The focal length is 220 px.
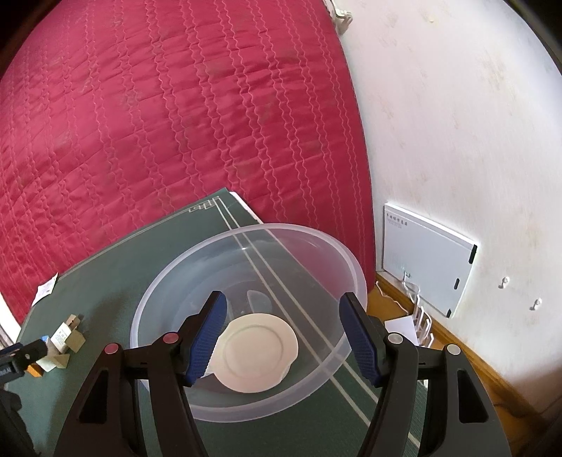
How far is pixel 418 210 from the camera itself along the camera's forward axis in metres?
0.625

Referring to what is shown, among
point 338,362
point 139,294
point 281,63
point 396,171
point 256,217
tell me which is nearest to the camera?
point 338,362

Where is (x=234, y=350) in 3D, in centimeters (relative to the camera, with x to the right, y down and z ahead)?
(-3.5, 8.3, 14.4)

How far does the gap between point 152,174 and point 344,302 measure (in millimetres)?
564

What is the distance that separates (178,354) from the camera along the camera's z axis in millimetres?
66

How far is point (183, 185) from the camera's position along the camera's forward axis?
52.4cm

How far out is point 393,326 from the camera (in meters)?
0.789

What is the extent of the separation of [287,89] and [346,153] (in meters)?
0.288

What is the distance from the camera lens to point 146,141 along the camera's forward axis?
438 millimetres

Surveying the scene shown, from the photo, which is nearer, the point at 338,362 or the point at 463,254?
the point at 338,362

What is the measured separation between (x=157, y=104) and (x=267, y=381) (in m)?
0.606

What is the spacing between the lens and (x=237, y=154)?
1.801ft

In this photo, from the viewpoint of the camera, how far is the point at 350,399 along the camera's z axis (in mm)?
112

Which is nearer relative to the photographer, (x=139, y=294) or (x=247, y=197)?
(x=139, y=294)

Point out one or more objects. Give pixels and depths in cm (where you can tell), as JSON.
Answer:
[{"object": "white box", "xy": [425, 260], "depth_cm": 64.3}, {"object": "white wall", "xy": [456, 123]}, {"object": "cream round lid", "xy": [258, 351], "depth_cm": 14.2}, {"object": "clear plastic bowl", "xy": [168, 281]}]

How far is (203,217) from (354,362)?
0.402m

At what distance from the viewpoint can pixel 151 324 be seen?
182 mm

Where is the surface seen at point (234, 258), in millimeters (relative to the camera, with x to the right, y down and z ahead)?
(-60, 25, 275)
